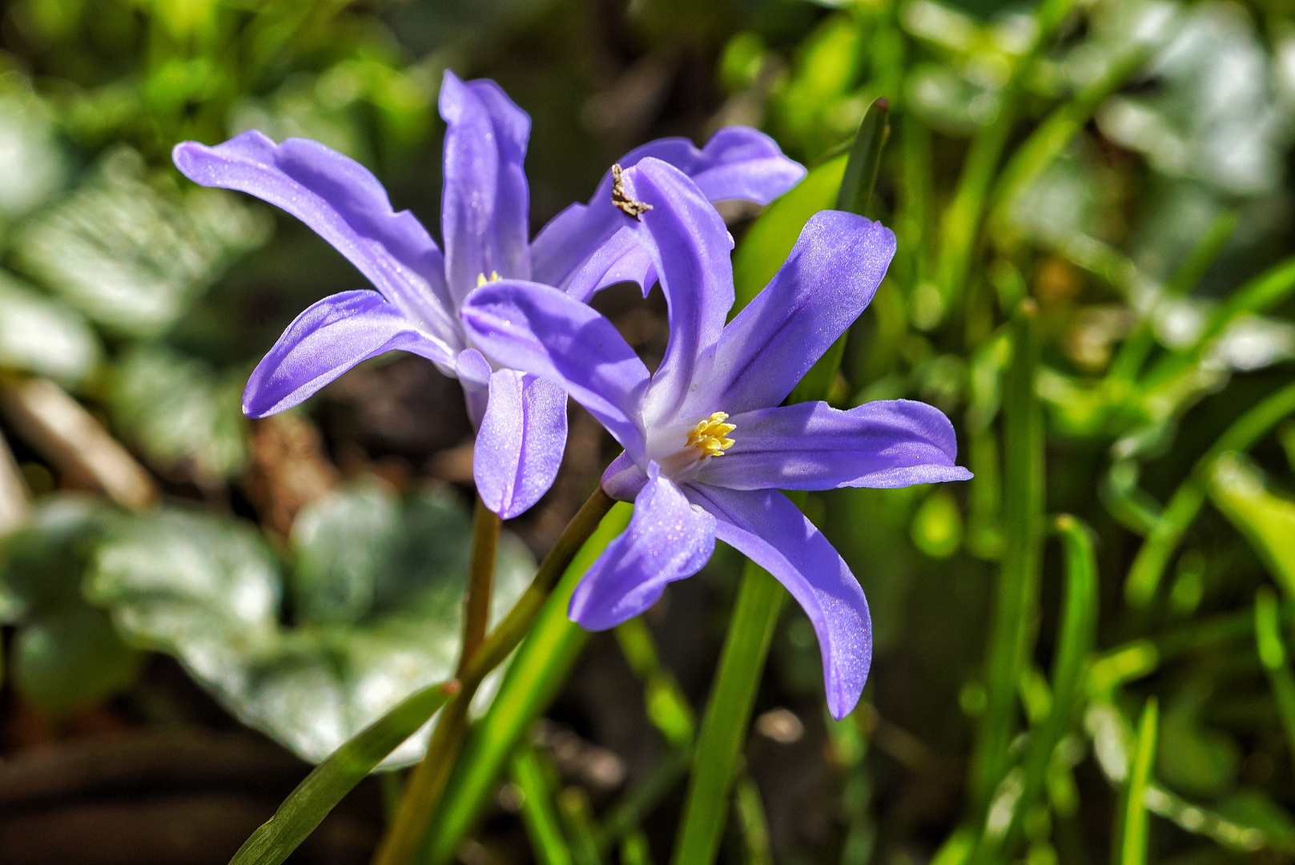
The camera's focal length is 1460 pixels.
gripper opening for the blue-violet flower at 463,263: 3.5 cm
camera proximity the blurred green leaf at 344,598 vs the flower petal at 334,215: the flower petal
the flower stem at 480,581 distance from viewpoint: 9.3 cm
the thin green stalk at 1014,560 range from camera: 10.8 cm
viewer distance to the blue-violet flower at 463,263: 9.4 cm
